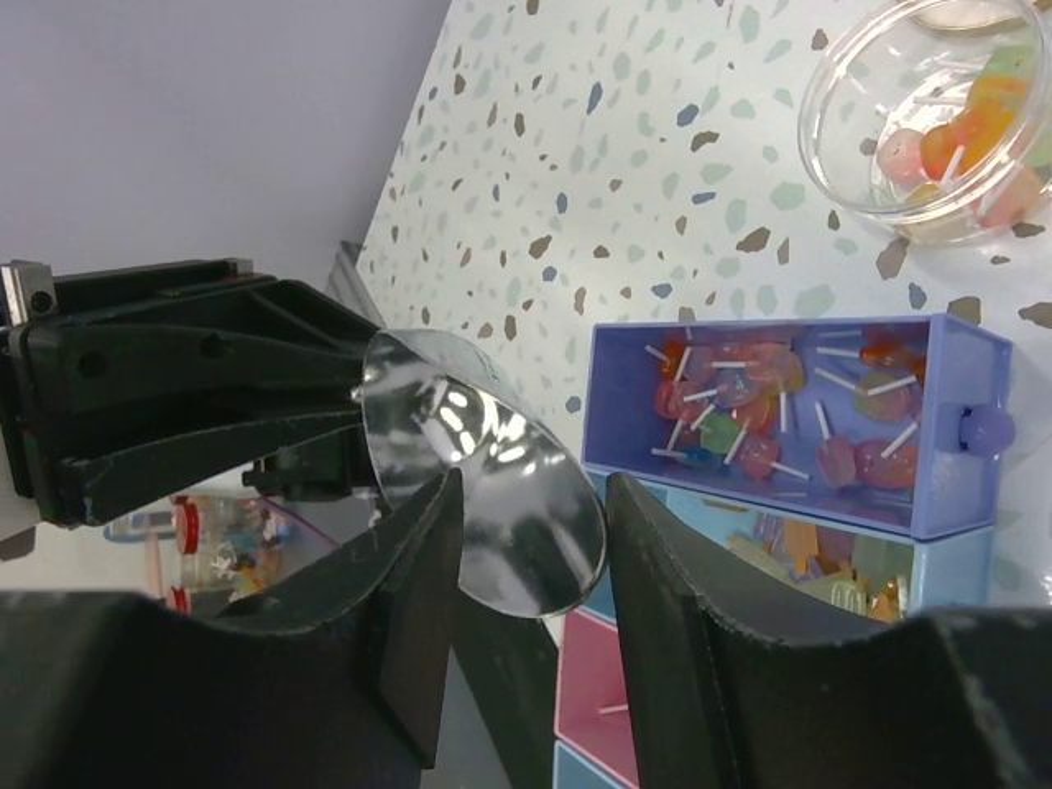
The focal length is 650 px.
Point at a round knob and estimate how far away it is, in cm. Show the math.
Position in the image: (988, 428)
Edges: (960, 430), (1015, 430)
Size in the image = 1015 - 960 = 55 px
Real size ≈ 1.8 cm
Depth = focal length × real size / size in the image = 650 × 1.8 / 55 = 21.3 cm
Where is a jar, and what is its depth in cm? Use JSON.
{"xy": [926, 135], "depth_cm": 26.2}
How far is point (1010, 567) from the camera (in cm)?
25.3
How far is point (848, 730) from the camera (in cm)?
4.0
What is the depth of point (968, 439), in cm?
22.8
